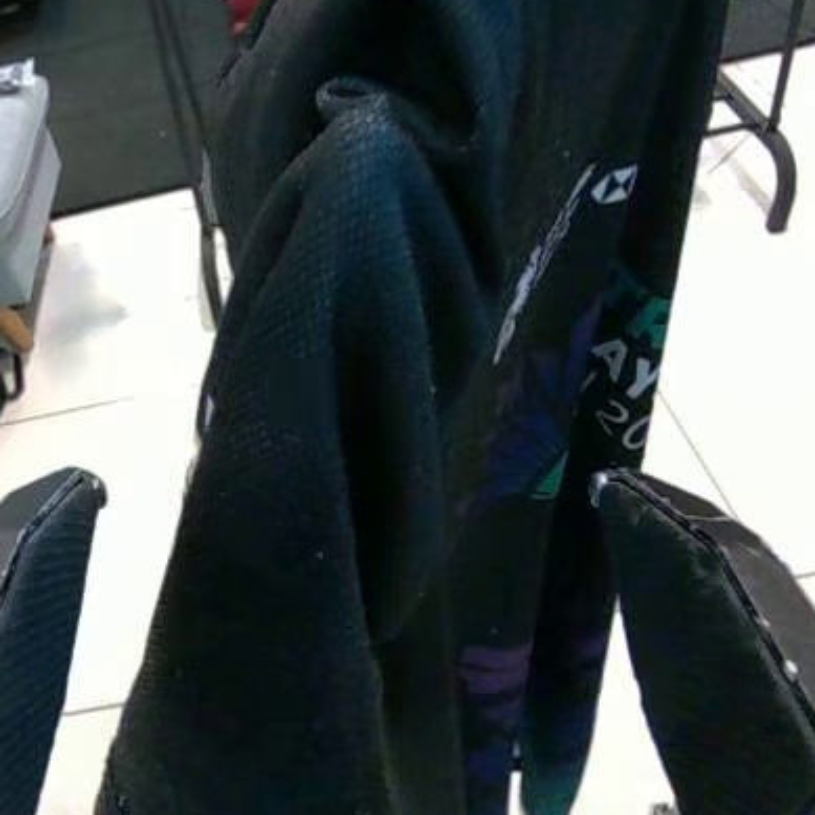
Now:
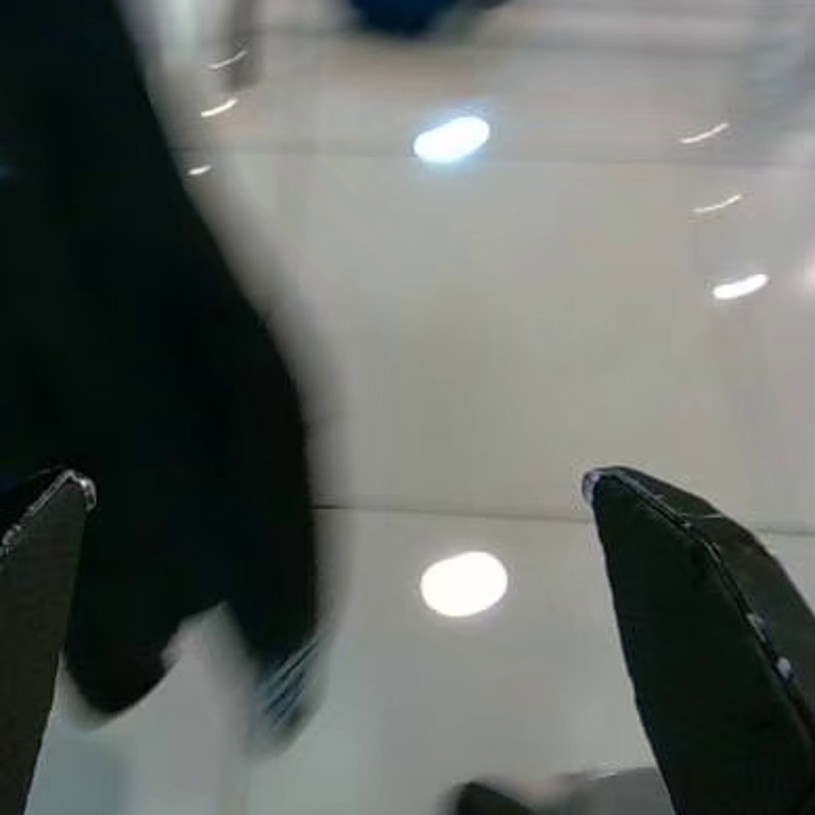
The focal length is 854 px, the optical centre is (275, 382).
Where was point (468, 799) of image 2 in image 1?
out of view
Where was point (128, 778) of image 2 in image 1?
out of view
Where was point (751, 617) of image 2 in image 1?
on the gripper
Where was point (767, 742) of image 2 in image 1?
on the gripper
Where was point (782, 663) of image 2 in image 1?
on the gripper
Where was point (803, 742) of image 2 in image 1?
on the gripper
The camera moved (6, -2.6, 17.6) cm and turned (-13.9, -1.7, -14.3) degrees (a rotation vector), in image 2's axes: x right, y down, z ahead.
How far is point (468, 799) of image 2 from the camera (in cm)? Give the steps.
Match in image 1: out of view, so can't triangulate
Estimated depth ≈ 78.3 cm
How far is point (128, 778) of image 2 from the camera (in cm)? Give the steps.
Match in image 1: out of view, so can't triangulate
Estimated depth ≈ 80.8 cm
